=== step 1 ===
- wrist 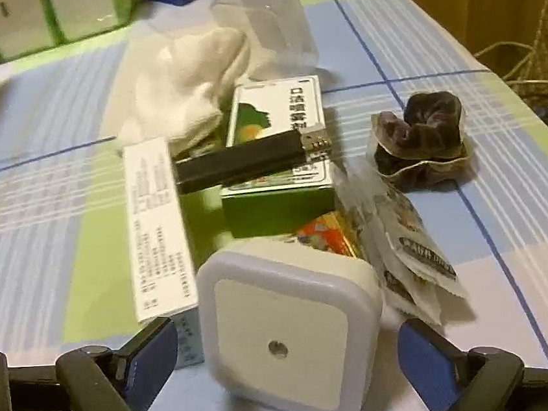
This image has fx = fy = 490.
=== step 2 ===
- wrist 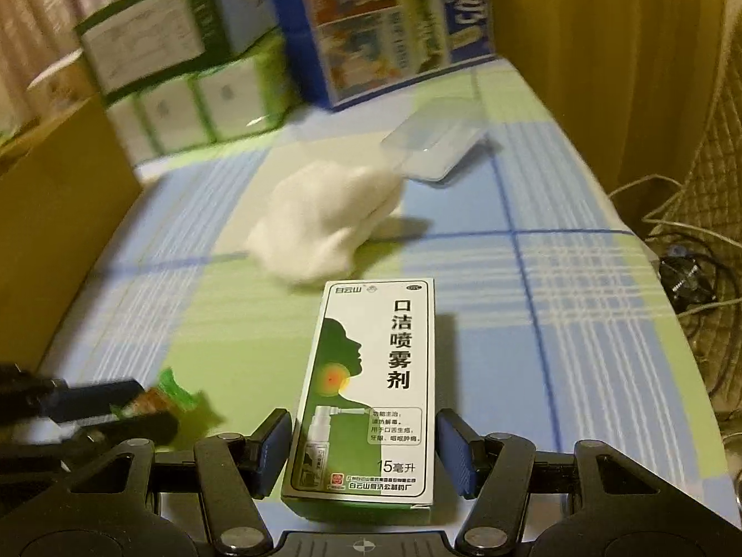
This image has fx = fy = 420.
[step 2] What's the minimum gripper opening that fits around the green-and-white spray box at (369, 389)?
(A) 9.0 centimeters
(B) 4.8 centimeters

B

